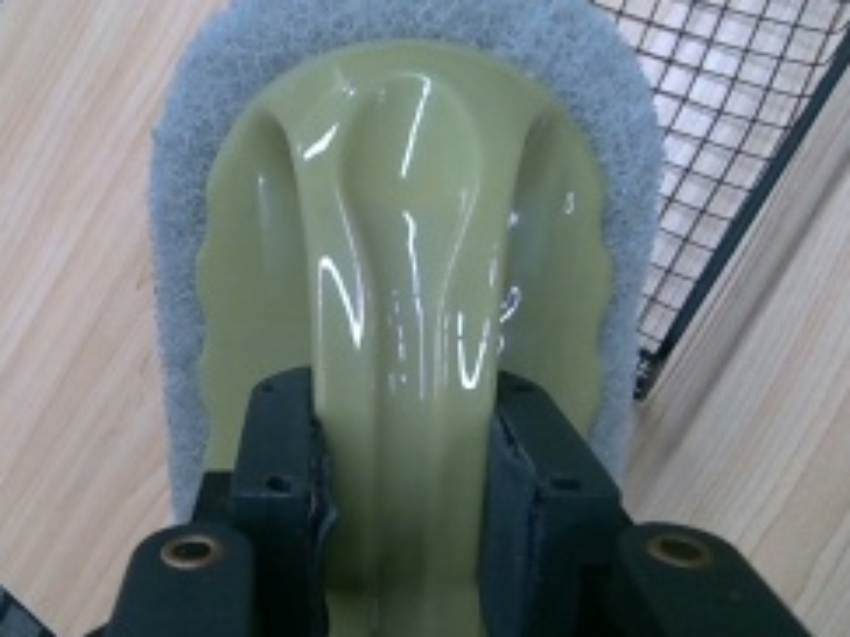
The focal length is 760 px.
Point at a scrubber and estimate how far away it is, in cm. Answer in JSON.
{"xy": [404, 169], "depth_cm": 8.9}
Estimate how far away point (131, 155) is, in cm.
38.4
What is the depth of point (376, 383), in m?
0.09
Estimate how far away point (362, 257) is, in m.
0.09
